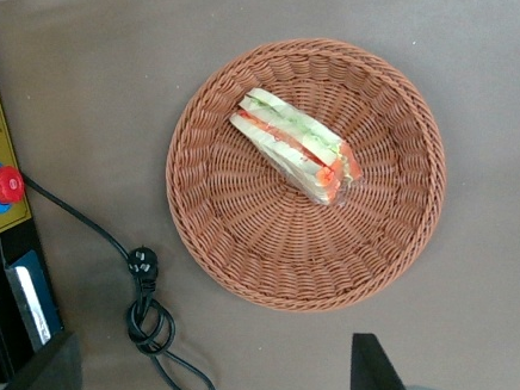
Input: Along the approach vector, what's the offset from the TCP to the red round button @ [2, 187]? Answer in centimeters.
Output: I'd say 34.0 cm.
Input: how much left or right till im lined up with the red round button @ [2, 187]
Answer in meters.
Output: 0.257 m to the left.
